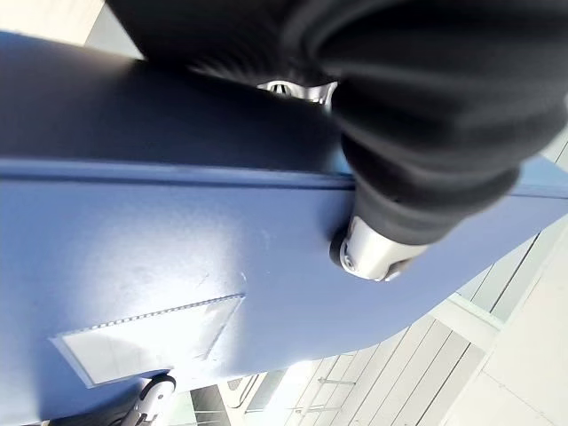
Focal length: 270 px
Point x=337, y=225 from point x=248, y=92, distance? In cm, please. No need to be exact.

5cm

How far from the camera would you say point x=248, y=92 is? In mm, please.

85mm

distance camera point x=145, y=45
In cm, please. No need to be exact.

6cm

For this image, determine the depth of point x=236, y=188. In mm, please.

65mm

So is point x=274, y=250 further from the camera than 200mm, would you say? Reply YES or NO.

NO

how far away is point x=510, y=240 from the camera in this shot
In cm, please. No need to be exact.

14cm

